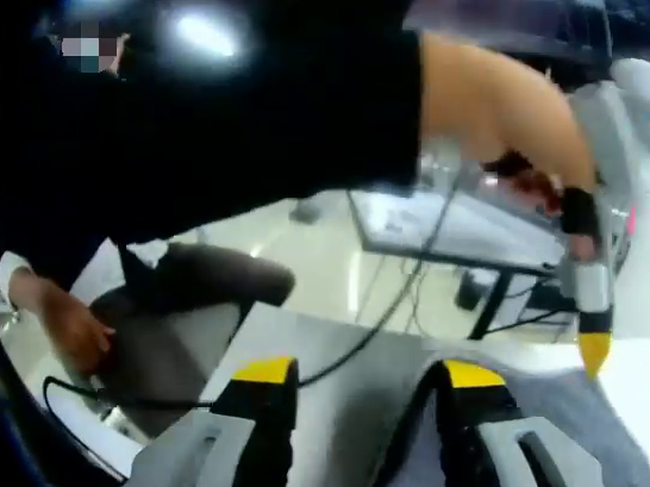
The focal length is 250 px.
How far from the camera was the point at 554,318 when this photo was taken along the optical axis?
1.587 metres

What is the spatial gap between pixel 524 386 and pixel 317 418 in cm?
23.2

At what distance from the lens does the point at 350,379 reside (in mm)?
194

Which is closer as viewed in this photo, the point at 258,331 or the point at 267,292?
the point at 258,331

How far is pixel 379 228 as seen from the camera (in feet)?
0.708

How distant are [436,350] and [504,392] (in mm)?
192

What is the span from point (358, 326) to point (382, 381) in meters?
0.077

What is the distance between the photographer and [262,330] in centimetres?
23.2

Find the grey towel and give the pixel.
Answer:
[423, 474]

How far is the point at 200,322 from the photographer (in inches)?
16.96

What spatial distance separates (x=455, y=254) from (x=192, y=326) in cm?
44.6

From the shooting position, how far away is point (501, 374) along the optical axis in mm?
204

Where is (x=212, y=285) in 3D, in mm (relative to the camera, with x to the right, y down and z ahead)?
(-257, 92, 526)

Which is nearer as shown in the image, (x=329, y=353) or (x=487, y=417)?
(x=487, y=417)

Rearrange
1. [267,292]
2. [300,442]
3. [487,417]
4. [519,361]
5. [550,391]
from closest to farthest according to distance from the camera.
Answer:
[487,417] → [300,442] → [550,391] → [519,361] → [267,292]

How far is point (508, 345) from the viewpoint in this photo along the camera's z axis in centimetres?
25.6

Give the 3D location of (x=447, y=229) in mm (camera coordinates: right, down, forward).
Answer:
(131, -16, 251)

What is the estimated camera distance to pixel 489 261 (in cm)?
20.5
